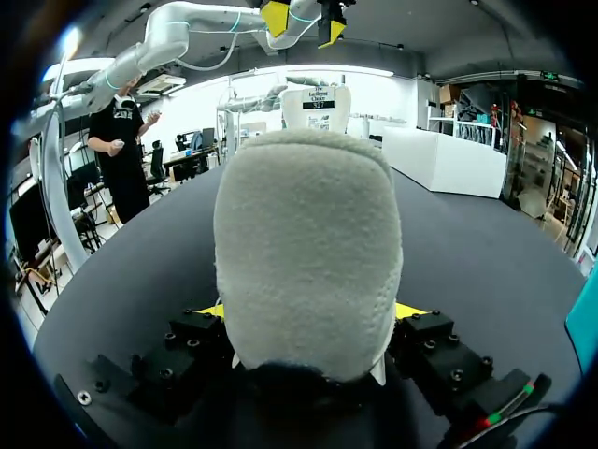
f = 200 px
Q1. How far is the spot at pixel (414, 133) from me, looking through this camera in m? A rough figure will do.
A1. Approx. 0.43 m

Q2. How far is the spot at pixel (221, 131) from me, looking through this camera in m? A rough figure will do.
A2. Approx. 1.85 m

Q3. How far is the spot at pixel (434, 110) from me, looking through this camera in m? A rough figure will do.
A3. Approx. 3.53 m

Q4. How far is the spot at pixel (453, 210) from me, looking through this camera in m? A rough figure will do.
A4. Approx. 0.31 m

